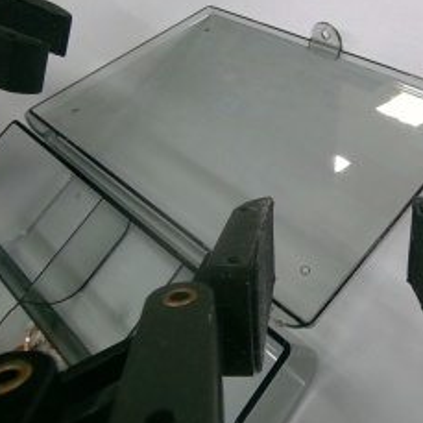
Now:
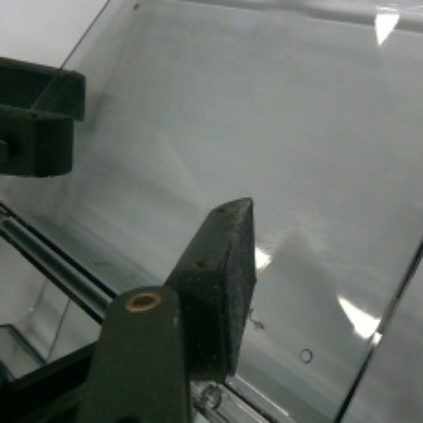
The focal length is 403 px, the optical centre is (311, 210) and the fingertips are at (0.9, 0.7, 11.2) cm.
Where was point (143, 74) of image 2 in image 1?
[200, 75]
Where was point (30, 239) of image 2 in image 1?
[78, 155]
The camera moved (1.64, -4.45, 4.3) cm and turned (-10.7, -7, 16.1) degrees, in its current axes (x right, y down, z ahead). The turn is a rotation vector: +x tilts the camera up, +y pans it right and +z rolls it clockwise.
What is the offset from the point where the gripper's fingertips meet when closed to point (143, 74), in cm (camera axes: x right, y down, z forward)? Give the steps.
Same point in image 1: (200, 75)
Lens distortion: small
With the camera's turn undone = (200, 75) rotated by (10.7, 7, -16.1) degrees = (200, 24)
Shift in x = 200 - 143 = 57 px
Pixels from centre = 200 - 311 = -111 px
Depth = (focal length * move right - pixels from centre * move ahead) / shift = (403 * 1.64 - (-111) * 4.3) / 57 = (660.92 - (-477.3)) / 57 = 1138.22 / 57 = 20.0 cm
Right of the camera = (x - centre x) * depth / focal length = (143 - 311) * 20.0 / 403 = -8.3 cm
Down from the camera = (y - centre y) * depth / focal length = (74 - 210) * 20.0 / 403 = -6.7 cm
From the fingertips = (right, down, depth) - fingertips = (-8.3, -6.7, 20.0) - (0.9, 0.7, 11.2) = (-9.2, -7.4, 8.8) cm
Between the fingers? no
